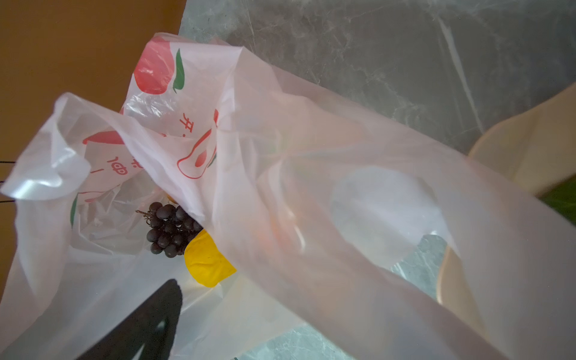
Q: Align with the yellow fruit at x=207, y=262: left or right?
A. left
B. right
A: A
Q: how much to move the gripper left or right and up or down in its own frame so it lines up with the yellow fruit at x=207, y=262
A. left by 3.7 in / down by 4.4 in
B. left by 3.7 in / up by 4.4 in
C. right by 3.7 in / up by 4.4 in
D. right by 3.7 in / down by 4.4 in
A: A
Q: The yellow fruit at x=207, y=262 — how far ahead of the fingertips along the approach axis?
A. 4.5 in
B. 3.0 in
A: A
